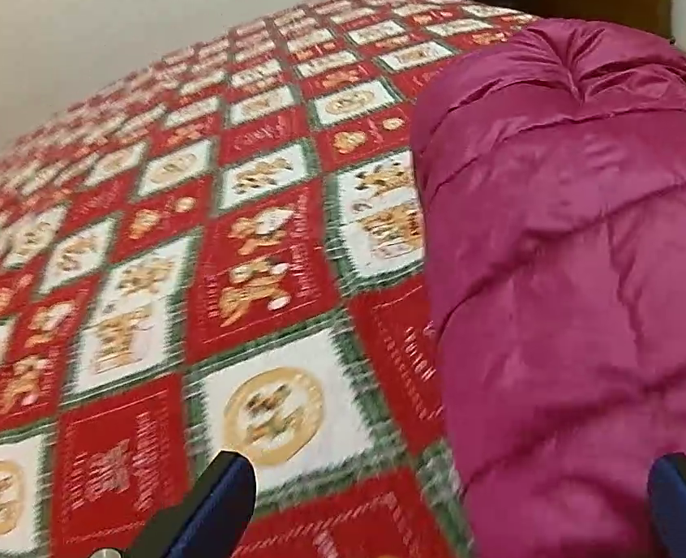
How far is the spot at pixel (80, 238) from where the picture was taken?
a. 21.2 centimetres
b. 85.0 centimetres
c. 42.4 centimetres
c
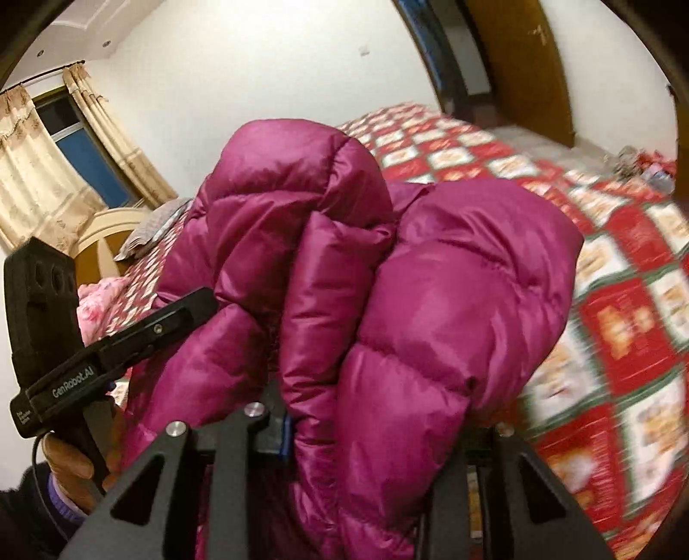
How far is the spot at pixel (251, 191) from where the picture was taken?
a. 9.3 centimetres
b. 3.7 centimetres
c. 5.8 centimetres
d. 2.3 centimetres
a
